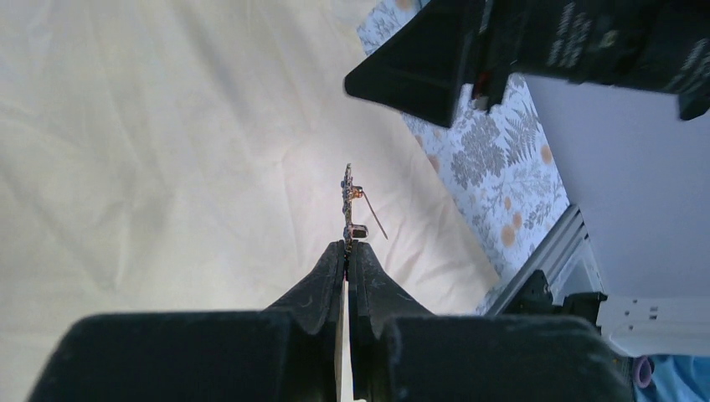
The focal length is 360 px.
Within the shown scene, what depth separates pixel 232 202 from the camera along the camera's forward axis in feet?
1.121

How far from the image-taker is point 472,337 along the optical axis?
0.032 m

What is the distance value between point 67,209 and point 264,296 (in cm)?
17.5

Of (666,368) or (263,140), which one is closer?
(263,140)

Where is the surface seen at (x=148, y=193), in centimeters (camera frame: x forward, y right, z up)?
(30.2, -17.6, 1.0)

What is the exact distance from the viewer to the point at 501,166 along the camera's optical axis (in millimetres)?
610

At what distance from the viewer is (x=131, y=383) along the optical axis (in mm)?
29

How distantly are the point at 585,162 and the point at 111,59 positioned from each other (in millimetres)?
774

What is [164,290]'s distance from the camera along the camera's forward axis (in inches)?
11.86

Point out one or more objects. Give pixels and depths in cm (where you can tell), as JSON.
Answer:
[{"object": "shirt", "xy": [167, 151], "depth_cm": 31.4}, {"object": "brooch", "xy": [347, 194]}]

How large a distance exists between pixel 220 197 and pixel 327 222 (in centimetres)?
11.8

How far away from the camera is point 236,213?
0.343m

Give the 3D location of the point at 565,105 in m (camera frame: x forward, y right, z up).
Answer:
(0.677, 0.396, 0.189)

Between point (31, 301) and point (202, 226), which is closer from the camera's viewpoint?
point (31, 301)

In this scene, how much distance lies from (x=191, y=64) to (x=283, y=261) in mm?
207

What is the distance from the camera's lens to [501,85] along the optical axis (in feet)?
0.658

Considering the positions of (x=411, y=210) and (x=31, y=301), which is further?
(x=411, y=210)

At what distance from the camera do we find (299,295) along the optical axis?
0.087 meters
